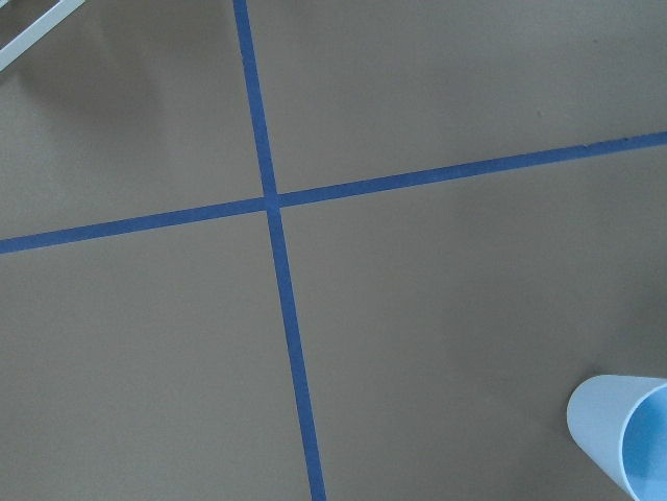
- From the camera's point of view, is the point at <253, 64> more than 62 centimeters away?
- no
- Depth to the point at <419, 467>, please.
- 33.9 centimeters
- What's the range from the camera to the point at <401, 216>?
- 35.2 centimeters
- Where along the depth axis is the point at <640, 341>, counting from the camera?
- 34.7 centimeters
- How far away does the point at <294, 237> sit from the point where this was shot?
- 35.0 centimeters
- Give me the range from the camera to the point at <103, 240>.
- 35.0 centimeters
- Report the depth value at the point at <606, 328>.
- 34.7 centimeters
